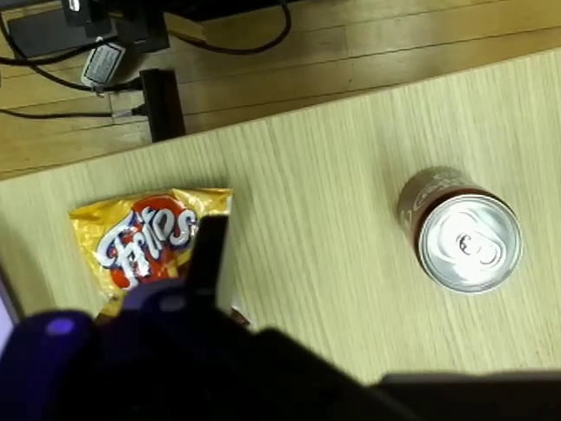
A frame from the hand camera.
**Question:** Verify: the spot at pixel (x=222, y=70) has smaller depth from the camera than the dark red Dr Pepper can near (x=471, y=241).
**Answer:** Nope.

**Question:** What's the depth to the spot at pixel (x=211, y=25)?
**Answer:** 1129 millimeters.

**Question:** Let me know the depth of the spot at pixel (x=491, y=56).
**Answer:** 1094 millimeters.

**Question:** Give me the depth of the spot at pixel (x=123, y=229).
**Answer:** 439 millimeters.

